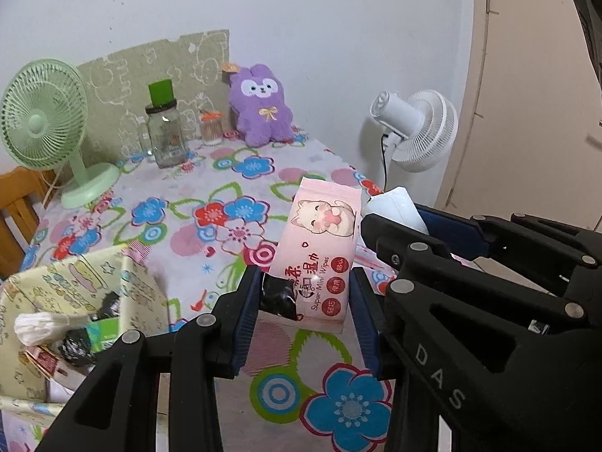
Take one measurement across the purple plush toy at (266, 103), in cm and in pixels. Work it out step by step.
True size ~ 11.7 cm
Opposite edges: (236, 112), (284, 98)
Size in the image = sqrt((284 - 236)**2 + (112 - 98)**2) = 50 px
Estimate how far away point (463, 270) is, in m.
0.067
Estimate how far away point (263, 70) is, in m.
0.589
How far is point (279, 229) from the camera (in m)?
0.359
